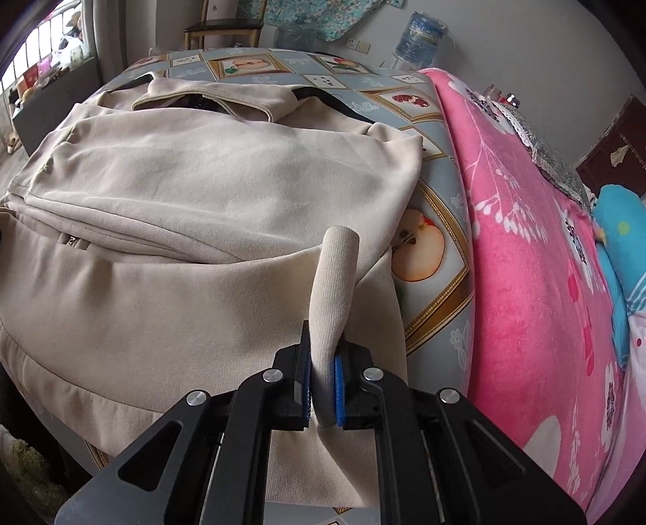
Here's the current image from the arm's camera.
Find the pink floral blanket. Give the pixel, then the depth in mm.
Answer:
(524, 242), 214 mm
How far does the point at (154, 248) lie from the point of view of this shot?
Answer:
131 mm, roughly.
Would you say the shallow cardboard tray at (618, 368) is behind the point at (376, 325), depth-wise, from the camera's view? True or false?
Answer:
I'd need a view that shows the shallow cardboard tray, and this one doesn't.
